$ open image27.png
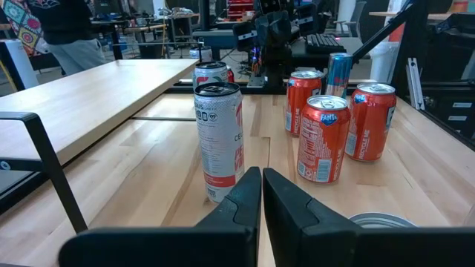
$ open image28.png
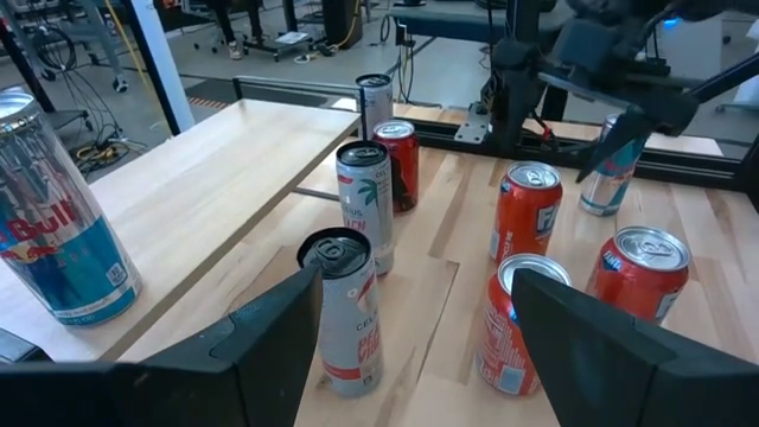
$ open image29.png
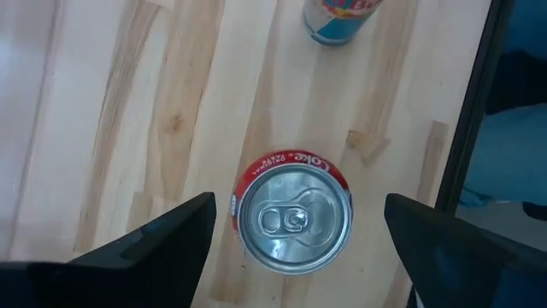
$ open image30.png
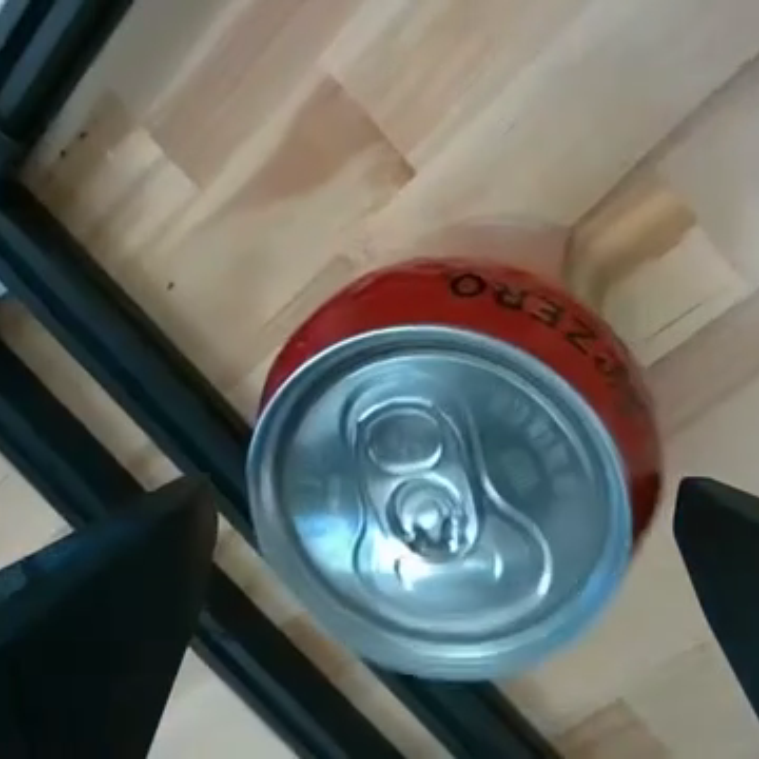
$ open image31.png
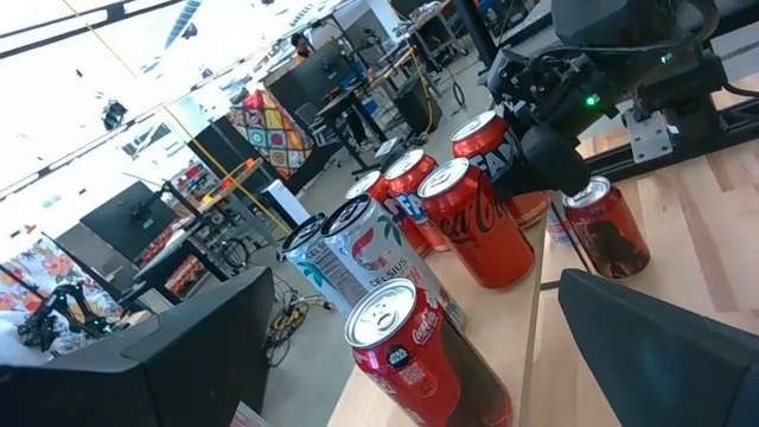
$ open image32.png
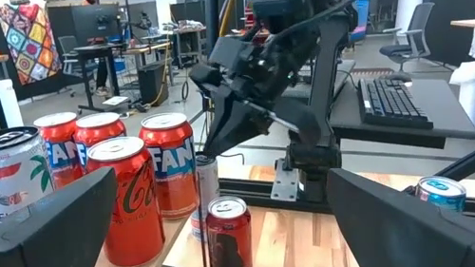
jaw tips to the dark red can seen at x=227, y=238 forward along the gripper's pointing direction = 24.8 cm.
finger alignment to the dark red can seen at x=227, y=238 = Right by 3.4 cm / down by 23.1 cm.
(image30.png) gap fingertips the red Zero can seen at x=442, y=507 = 2.2 cm.
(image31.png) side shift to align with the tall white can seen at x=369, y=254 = Left by 2.2 cm.
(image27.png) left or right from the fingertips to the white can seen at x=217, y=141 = Left.
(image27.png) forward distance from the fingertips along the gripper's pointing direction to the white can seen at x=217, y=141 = 16.8 cm.
